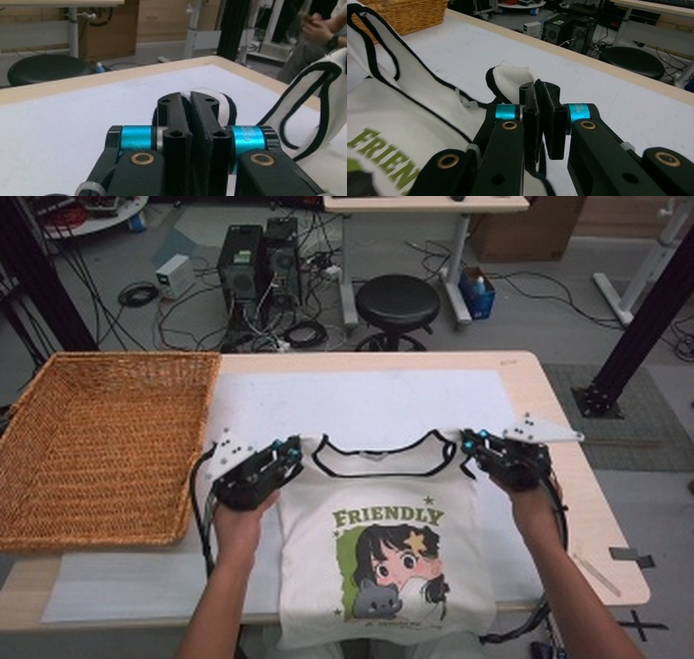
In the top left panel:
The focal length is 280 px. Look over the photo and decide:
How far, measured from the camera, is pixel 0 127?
1.006 feet

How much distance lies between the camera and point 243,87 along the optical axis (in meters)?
0.53

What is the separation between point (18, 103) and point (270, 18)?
3.24m

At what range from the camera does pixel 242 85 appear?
0.54 meters

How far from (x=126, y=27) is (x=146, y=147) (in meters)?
2.48

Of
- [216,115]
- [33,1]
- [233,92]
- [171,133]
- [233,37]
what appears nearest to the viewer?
[171,133]

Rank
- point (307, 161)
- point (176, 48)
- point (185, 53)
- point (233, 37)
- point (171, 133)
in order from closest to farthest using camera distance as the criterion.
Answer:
point (171, 133) < point (307, 161) < point (233, 37) < point (185, 53) < point (176, 48)

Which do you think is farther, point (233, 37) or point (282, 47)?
point (282, 47)

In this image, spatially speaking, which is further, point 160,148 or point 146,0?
point 146,0

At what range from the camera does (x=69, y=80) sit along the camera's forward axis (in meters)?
0.47

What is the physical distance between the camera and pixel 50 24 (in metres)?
1.73

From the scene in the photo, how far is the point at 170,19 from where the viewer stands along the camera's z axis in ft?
10.26

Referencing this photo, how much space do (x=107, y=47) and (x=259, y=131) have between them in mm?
2399

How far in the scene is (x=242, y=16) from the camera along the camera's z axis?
4.589 feet

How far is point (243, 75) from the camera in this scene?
1.979 ft

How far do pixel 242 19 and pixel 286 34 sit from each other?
210.9cm

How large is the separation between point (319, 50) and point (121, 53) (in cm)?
159.3

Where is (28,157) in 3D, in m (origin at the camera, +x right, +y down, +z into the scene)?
(-0.149, 0.061, 0.271)

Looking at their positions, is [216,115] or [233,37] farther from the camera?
[233,37]

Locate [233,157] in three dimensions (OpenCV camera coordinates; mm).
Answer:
(19, 19, 86)

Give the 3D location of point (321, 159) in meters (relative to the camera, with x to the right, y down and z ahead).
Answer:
(0.186, 0.079, 0.351)

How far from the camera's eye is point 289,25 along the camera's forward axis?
321.6 centimetres

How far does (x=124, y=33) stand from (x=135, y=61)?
259 millimetres
